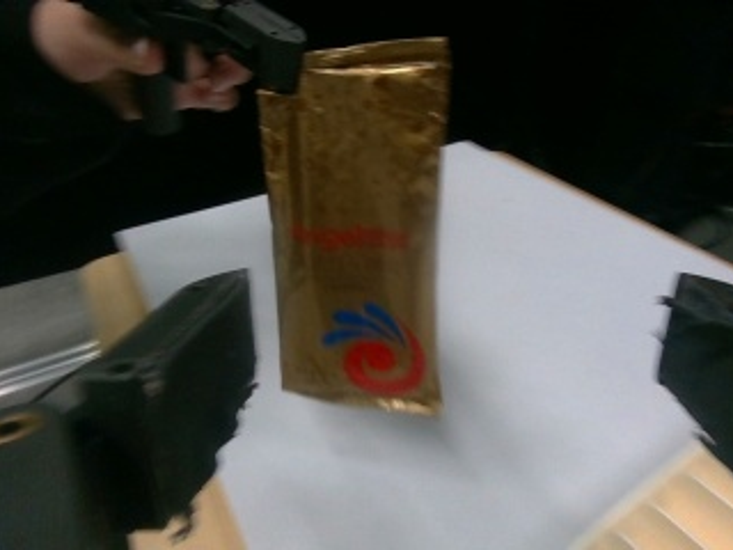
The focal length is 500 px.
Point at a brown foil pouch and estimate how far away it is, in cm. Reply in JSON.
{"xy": [356, 131], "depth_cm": 21.9}
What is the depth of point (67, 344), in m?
1.32
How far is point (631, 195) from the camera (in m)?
1.68
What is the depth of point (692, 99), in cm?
145.8
